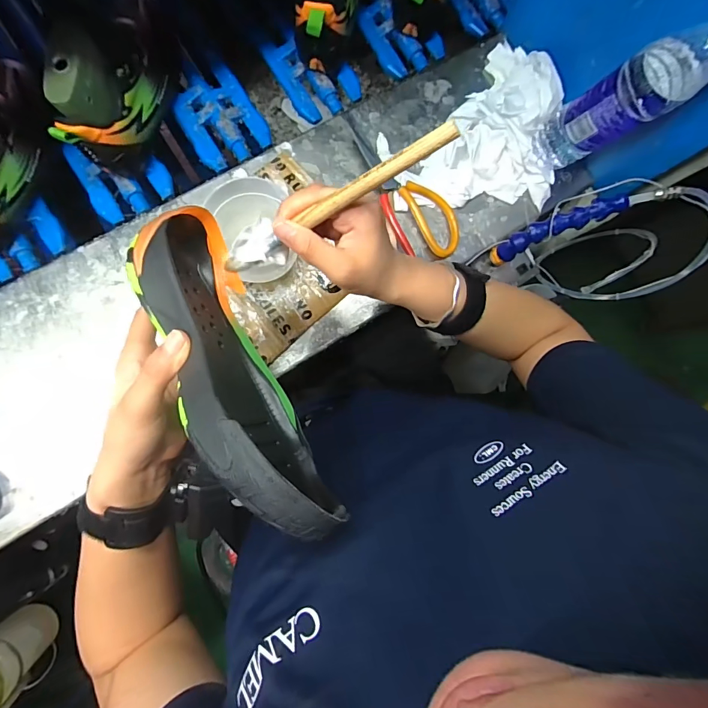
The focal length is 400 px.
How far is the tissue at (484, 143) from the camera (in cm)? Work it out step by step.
Edges: (395, 177), (554, 177)
Actual span ≈ 20.0 cm
Span in the image = 554 − 395 = 159 px
Distance = focal length × actual span / span in the image = 400 × 20.0 / 159 = 50.3 cm
